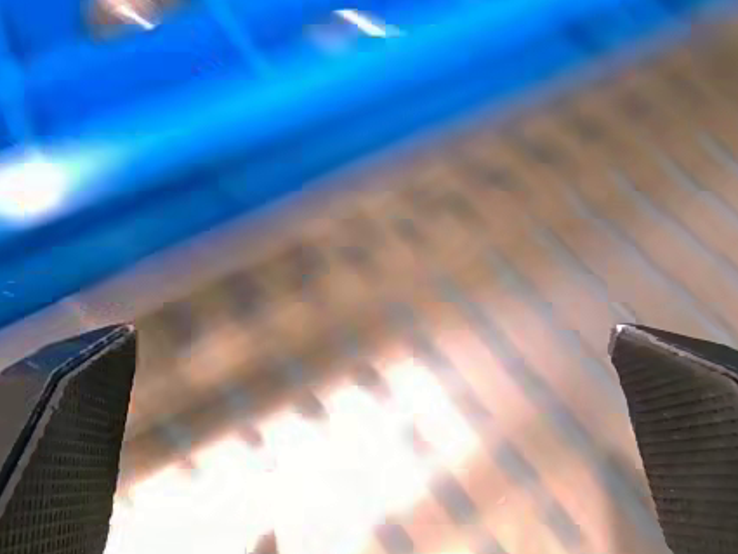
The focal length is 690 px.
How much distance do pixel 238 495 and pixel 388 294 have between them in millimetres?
58

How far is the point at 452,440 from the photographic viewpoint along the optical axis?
0.146 meters

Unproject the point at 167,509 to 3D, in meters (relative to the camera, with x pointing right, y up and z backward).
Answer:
(-0.041, -0.047, -0.136)

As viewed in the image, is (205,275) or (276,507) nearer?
(276,507)

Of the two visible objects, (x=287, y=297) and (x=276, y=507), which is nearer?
(x=276, y=507)

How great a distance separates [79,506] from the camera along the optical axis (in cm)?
7.6

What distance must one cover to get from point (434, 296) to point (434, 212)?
2.5 centimetres

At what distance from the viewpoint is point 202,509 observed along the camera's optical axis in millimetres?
136

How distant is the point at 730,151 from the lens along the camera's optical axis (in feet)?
0.633

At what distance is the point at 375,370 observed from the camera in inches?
6.10

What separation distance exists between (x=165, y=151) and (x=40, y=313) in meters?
0.049

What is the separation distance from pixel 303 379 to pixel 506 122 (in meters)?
0.094

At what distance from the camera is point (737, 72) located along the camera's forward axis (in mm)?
210

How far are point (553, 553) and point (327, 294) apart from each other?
2.86 inches

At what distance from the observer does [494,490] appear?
14.0cm

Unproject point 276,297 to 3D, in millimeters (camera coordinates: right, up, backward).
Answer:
(-22, -5, -164)

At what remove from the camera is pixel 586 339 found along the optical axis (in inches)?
6.28

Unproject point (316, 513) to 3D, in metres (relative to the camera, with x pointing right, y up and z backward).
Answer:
(-0.011, -0.047, -0.137)

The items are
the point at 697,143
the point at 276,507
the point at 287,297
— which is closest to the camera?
the point at 276,507

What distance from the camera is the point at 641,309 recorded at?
16.4cm

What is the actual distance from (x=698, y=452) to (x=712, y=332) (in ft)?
0.268

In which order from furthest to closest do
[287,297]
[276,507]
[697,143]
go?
[697,143] > [287,297] > [276,507]
